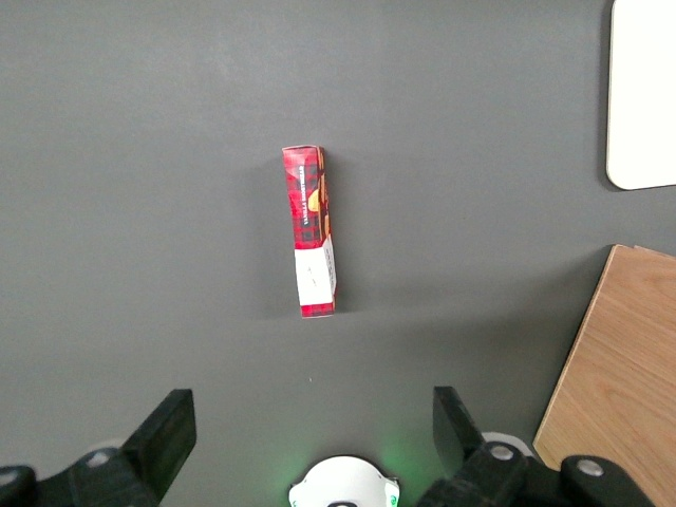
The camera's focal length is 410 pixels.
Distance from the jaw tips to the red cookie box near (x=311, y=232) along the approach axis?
34.0cm
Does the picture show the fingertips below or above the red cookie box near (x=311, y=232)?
below
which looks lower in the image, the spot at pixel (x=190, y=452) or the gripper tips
the spot at pixel (x=190, y=452)
